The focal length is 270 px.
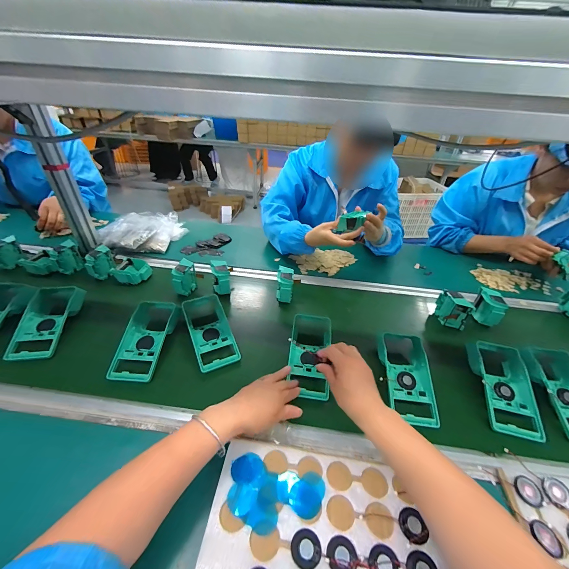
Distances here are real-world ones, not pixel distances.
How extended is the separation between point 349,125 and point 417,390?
2.230 ft

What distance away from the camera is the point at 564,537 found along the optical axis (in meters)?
0.340

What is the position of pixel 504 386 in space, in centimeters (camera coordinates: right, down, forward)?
(41.7, 19.4, 50.7)

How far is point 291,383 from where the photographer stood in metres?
0.482

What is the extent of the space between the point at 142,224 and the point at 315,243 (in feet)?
1.870

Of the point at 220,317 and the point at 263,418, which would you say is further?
the point at 220,317

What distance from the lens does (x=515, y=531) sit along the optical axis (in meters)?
0.238

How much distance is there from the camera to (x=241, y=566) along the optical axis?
0.293 meters

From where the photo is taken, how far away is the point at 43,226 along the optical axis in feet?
2.938

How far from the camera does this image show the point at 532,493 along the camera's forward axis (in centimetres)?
37.5

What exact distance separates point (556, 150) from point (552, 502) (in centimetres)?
83.9

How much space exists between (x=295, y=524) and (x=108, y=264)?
0.744 m

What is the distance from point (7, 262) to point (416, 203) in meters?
2.623

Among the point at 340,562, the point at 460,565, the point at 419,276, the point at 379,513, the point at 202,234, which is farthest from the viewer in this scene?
the point at 202,234

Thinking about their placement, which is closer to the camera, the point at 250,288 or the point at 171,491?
the point at 171,491

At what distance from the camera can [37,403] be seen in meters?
0.466

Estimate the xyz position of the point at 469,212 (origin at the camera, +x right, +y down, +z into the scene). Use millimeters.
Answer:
(659, -258, 953)

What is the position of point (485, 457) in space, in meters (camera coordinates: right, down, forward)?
(0.324, 0.279, 0.433)

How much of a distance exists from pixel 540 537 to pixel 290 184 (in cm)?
90.8

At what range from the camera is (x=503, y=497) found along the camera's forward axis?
1.253 ft

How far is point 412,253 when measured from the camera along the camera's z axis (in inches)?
39.01

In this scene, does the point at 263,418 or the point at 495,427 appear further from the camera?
the point at 495,427

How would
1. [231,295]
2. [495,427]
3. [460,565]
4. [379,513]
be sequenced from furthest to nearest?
1. [231,295]
2. [495,427]
3. [379,513]
4. [460,565]
